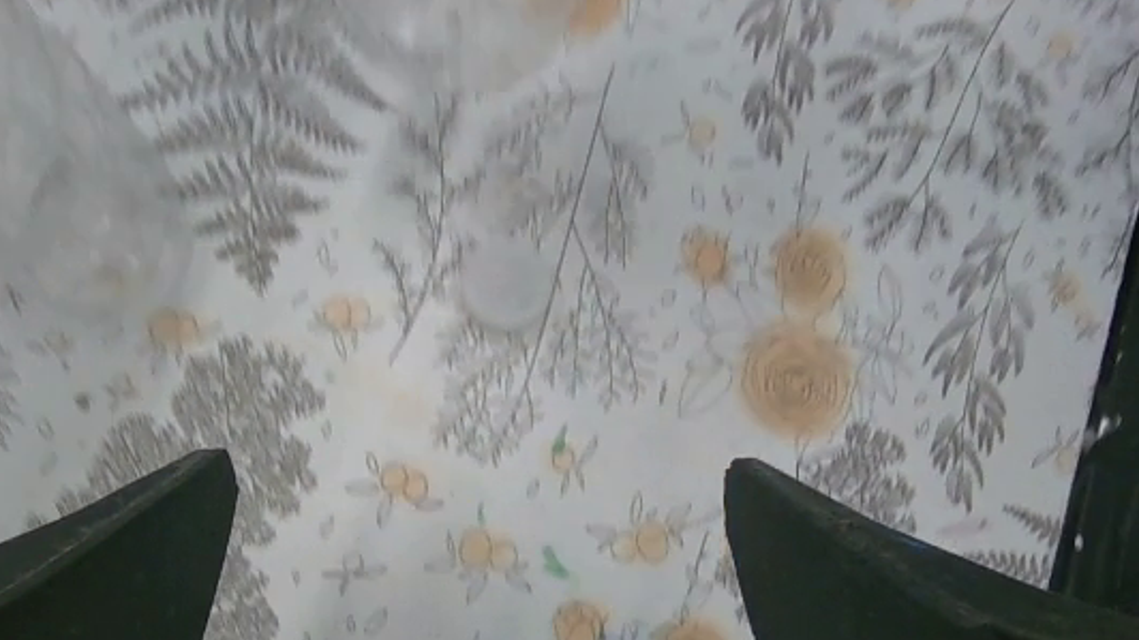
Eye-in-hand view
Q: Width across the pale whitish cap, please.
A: 3.2 cm.
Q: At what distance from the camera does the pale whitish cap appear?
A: 29.9 cm.
